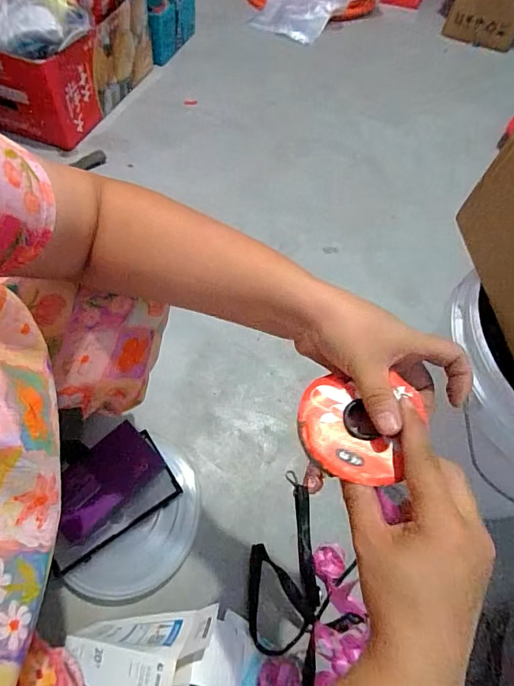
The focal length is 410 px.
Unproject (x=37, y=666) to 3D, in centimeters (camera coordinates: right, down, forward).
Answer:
(-15.7, 22.8, 28.0)

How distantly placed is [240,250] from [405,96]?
4.397 feet

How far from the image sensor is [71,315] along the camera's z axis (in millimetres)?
379

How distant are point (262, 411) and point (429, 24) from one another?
173.3cm

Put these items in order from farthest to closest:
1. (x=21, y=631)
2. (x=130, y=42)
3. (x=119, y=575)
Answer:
1. (x=130, y=42)
2. (x=119, y=575)
3. (x=21, y=631)

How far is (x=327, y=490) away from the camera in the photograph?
2.323 feet

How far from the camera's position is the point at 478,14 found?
155.0 centimetres

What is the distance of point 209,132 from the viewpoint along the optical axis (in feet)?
3.962

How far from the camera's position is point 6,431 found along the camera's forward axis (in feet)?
0.695

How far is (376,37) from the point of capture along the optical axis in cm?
152.5

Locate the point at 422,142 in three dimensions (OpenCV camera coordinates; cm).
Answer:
(47.1, -58.7, 123.2)

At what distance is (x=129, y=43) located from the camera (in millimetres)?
1135

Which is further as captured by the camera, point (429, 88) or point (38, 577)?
point (429, 88)

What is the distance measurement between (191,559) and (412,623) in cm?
50.2

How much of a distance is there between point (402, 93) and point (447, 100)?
0.137 m

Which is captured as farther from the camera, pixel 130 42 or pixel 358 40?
pixel 358 40

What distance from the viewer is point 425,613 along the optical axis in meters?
0.226

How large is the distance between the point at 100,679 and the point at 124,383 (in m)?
0.361

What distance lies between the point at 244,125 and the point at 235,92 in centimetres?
13.7

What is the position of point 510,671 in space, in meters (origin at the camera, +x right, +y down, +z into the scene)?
(0.315, 0.415, 0.553)

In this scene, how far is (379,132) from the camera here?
1263mm

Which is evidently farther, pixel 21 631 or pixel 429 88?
pixel 429 88

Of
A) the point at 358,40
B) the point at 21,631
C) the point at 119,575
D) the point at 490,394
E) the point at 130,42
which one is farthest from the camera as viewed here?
the point at 358,40
